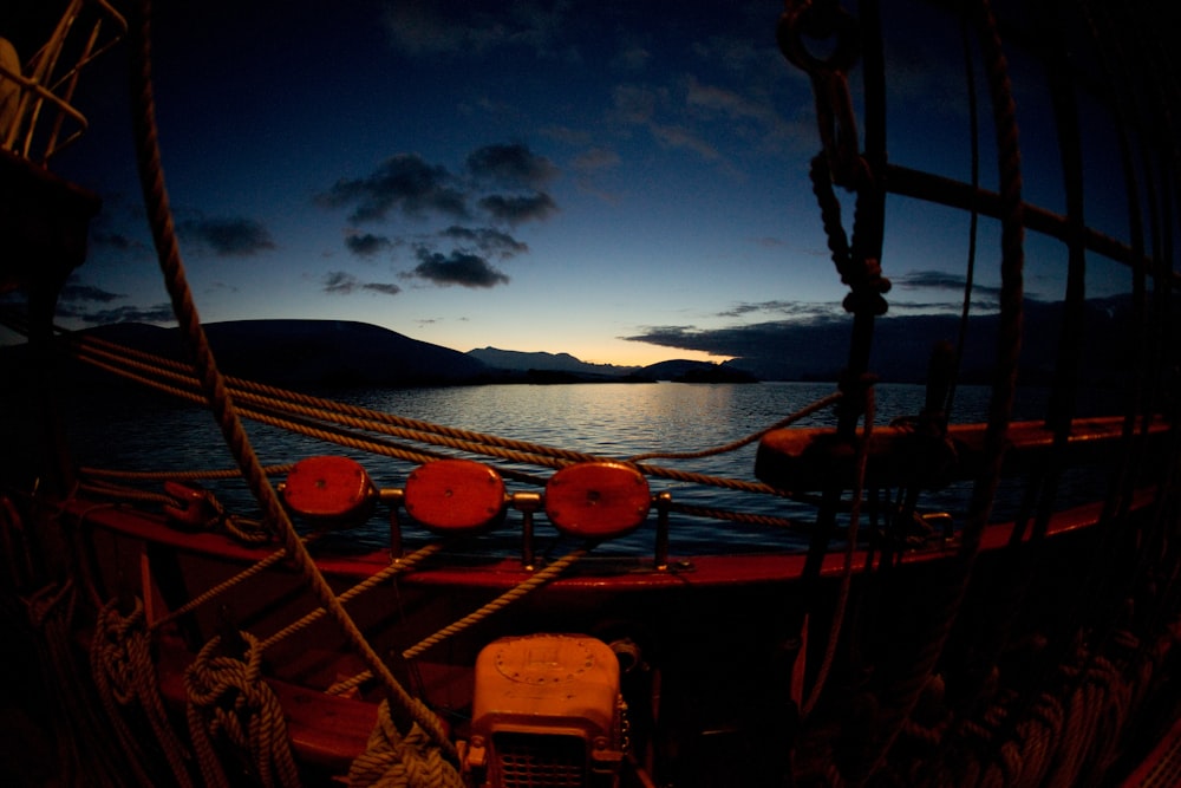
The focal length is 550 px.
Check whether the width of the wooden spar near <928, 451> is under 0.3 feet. No
